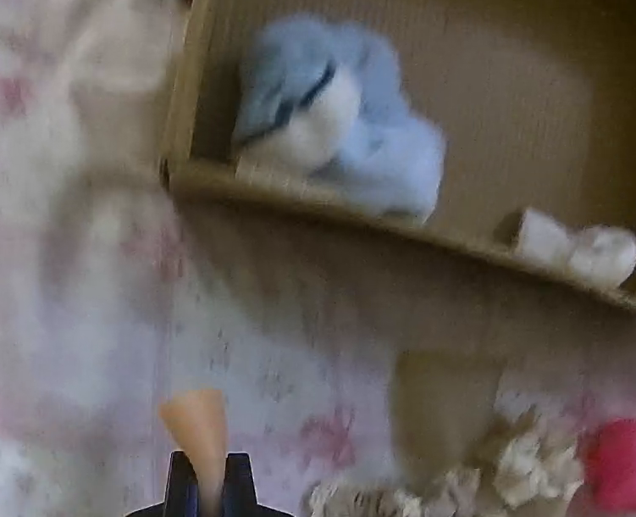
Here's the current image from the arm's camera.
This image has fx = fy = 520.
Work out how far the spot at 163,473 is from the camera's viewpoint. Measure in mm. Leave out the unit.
149
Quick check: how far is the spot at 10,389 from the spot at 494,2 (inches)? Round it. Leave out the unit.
11
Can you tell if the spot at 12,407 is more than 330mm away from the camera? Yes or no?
no
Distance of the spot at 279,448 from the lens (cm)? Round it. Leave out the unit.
16
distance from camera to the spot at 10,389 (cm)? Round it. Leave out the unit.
14
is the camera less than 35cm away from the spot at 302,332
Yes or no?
yes
